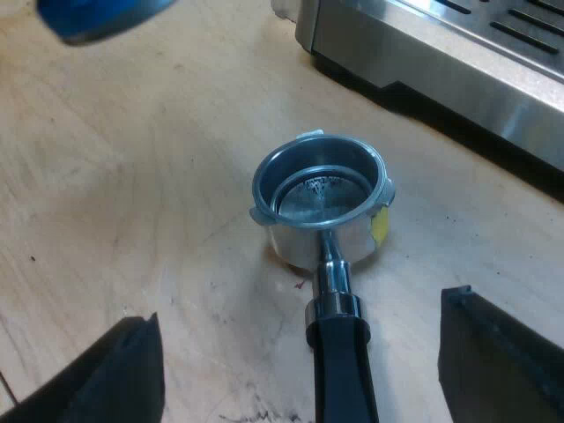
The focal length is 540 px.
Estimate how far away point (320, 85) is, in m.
0.337
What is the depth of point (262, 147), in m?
0.307
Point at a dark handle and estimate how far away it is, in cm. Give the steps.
Position in the image: (345, 400)
Opposite edges: (315, 373), (369, 368)
Size in the image = √((369 - 315)² + (373 - 368)²) = 54 px
Real size ≈ 2.0 cm
Depth = focal length · real size / size in the image = 540 · 2.0 / 54 = 20.0 cm
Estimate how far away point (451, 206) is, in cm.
27.1
